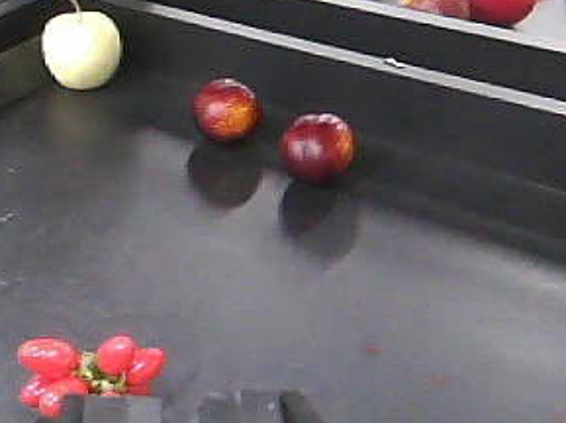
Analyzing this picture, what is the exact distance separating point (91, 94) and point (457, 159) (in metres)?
0.359

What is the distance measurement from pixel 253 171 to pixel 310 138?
0.071 m

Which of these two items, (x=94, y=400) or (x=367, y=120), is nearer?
(x=94, y=400)

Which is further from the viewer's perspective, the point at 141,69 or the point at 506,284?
the point at 141,69

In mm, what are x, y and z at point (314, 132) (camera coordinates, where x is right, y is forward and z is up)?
(25, 796, 65)

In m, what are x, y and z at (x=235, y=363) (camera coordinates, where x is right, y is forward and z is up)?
(-0.031, 0.630, -0.099)

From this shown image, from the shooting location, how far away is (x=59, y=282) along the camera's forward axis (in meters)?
0.692

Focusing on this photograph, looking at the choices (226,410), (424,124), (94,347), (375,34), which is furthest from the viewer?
(375,34)

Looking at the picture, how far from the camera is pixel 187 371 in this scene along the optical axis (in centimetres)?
62.0

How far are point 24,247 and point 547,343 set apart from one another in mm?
381

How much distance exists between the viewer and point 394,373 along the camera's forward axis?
63.2 centimetres

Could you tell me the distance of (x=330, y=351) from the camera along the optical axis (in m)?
0.645

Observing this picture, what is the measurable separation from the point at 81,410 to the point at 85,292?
0.586m

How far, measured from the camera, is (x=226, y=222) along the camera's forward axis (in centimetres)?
77.1

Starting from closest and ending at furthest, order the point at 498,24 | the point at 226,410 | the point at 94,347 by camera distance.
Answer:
the point at 226,410, the point at 94,347, the point at 498,24

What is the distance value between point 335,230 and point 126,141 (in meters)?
0.226

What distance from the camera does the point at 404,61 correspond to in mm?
970

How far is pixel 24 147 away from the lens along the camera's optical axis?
0.856m

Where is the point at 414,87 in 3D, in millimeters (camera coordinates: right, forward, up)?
(113, 858, 108)

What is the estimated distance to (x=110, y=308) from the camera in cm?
67.1

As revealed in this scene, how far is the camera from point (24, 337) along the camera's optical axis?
0.638 meters

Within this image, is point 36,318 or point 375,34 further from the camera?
point 375,34

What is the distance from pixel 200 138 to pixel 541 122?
0.292 metres
